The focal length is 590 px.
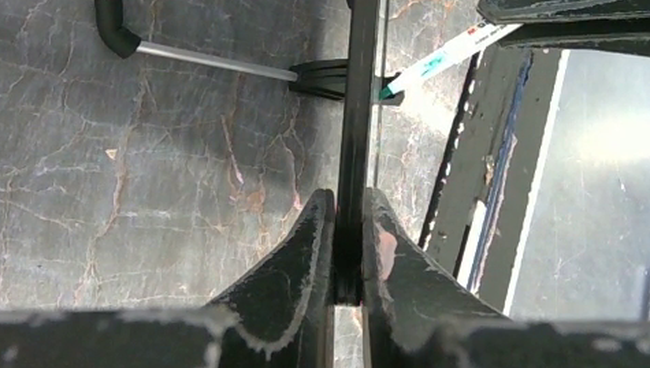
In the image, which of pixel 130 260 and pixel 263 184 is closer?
pixel 130 260

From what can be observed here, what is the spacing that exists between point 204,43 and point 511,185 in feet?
0.95

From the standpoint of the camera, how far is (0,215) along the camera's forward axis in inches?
8.77

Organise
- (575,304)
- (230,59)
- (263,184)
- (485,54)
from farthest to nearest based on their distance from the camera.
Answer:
1. (575,304)
2. (485,54)
3. (263,184)
4. (230,59)

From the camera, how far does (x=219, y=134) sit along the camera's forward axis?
28.3cm

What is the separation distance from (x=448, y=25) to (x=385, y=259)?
338 millimetres

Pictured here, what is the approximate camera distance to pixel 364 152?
125 millimetres

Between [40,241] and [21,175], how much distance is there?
0.03m

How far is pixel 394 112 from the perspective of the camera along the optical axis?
0.37m

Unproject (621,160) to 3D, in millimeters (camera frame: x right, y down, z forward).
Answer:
(329, -26, 637)

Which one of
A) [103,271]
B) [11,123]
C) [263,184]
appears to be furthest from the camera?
[263,184]

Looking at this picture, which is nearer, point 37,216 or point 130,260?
point 37,216

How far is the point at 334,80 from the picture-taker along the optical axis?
0.32 m

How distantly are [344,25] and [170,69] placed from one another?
0.12 m

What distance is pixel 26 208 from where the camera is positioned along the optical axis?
8.99 inches

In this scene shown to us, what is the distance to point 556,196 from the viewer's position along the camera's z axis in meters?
0.53

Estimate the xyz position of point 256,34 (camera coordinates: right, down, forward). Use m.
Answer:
(-0.034, -0.075, 0.294)

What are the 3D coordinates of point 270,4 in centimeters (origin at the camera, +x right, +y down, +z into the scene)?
(-2.8, -9.2, 29.8)

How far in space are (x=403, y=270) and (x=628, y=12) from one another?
0.17 m

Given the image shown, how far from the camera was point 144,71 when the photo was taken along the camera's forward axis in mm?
255

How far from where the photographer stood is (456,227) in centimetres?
42.4

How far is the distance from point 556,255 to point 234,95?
14.49 inches

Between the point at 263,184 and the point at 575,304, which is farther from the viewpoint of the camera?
the point at 575,304
